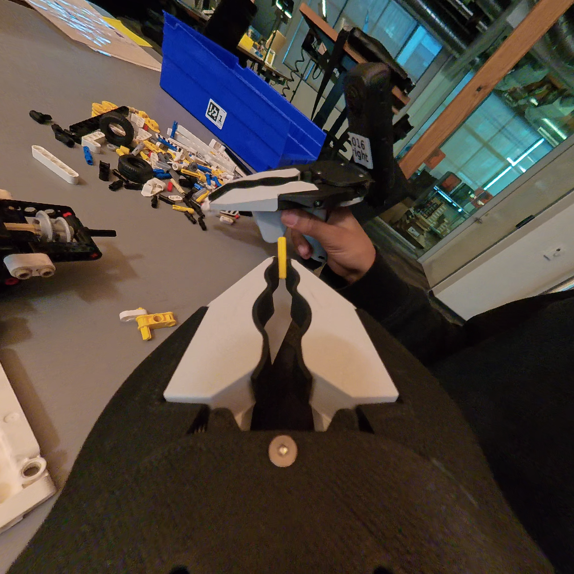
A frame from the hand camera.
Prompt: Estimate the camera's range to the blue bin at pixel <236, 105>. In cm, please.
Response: 40.9 cm

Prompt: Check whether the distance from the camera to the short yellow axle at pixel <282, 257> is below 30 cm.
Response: yes

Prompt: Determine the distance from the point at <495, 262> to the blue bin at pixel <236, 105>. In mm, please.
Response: 3066 mm

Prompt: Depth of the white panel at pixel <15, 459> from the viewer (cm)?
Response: 9.3 cm

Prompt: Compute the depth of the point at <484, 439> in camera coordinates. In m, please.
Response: 0.182 m

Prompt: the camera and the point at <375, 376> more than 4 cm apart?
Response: yes

